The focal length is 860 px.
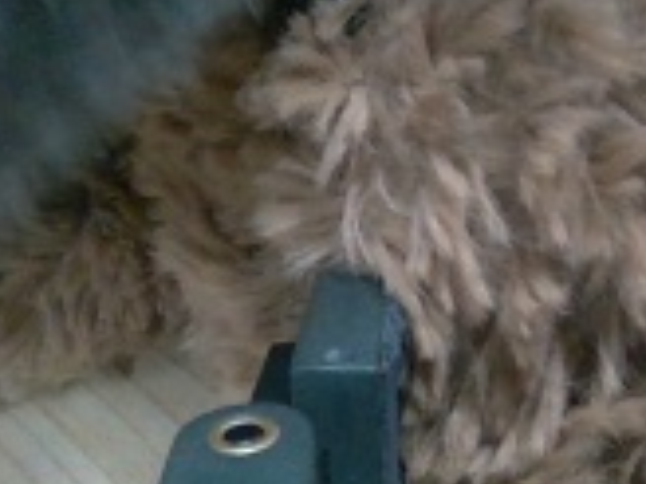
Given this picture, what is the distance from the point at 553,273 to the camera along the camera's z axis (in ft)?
0.261

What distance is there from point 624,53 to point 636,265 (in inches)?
0.78

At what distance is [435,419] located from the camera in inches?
3.32

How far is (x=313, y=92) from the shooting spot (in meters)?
0.083

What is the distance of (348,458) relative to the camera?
0.075 m

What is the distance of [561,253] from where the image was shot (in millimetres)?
79

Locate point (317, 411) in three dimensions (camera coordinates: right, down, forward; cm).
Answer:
(0.0, 1.4, 7.4)

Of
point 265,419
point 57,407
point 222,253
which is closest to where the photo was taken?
point 265,419

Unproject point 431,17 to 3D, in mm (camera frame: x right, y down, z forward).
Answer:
(10, -21, 79)

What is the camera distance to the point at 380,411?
7.3 centimetres

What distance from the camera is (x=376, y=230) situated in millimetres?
84

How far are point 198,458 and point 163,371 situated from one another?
0.373ft

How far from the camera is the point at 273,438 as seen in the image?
0.070 metres

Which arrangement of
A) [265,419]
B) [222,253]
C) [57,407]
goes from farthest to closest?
[57,407] → [222,253] → [265,419]

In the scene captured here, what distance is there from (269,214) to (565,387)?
0.035 m

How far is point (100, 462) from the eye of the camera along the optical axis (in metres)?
0.168

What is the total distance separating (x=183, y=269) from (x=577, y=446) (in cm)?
4.8

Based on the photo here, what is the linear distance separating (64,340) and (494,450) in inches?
3.94

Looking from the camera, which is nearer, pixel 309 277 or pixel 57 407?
pixel 309 277

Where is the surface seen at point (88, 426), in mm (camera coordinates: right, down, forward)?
(-45, 36, 175)

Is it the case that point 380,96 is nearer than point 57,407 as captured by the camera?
Yes

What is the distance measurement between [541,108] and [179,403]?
0.115m
